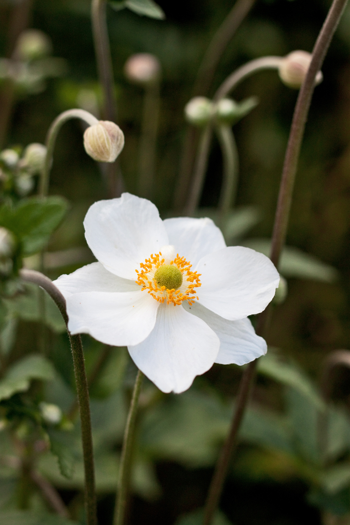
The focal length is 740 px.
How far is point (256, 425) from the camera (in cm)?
35.0
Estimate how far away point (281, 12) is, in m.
0.47
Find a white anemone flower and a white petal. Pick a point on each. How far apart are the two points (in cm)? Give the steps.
White anemone flower: pixel (168, 290), depth ≈ 22.8 cm
White petal: pixel (113, 316), depth ≈ 21.9 cm
Difference in the image plane ≈ 1.8 cm
Depth difference = 22.8 - 21.9 = 0.9 cm
Distance = √(difference in the image plane² + depth difference²) = √(1.8² + 0.9²) = 2.0 cm
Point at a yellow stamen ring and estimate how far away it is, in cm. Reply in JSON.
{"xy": [168, 279], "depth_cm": 22.8}
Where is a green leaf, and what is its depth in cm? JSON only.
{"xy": [296, 262], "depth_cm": 34.2}
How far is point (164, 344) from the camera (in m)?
0.22
